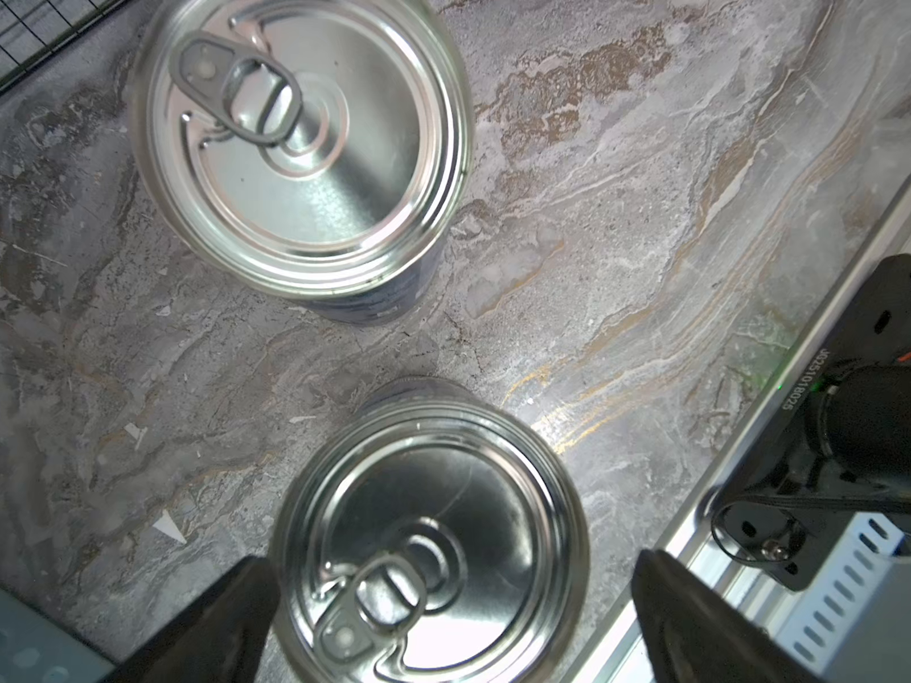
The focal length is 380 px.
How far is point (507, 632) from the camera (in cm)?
10.5
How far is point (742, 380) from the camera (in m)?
0.230
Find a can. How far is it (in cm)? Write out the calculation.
Pixel: (302, 129)
Opposite edges: (136, 161), (470, 161)
Apparent span = 470 - 136 = 334 px
Physical span ≈ 8.2 cm
Depth = focal length * physical span / apparent span = 380 * 8.2 / 334 = 9.3 cm
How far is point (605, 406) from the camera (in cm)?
22.1
